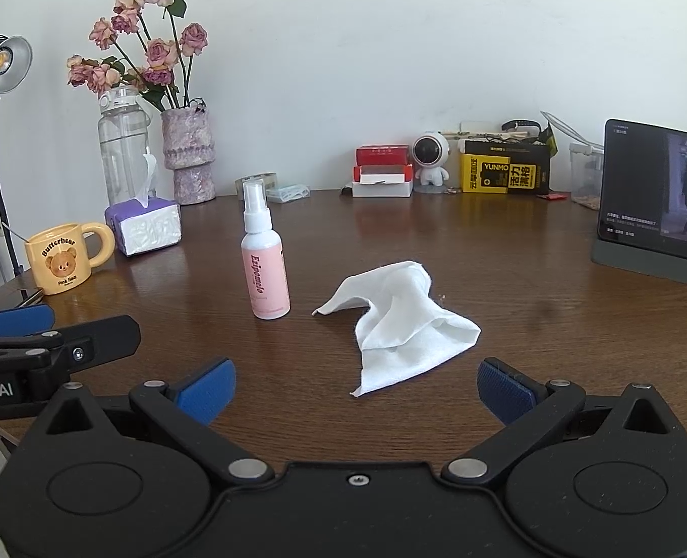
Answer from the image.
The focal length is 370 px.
Q1. Please report the distance between the lens and the spot at pixel column 390, row 345. Measure in mm.
A1. Roughly 260 mm

Q2. which one closer to camera, the spot at pixel column 394, row 109 or the spot at pixel column 283, row 426?
A2. The spot at pixel column 283, row 426

Q3. Judging by depth only, is the spot at pixel column 362, row 138 nearer to the viewer than the spot at pixel column 356, row 450? (Y/N)
A3. N

Q4. From this vantage point, how far off is the spot at pixel column 523, row 421? Measure in mm.
A4. Roughly 68 mm

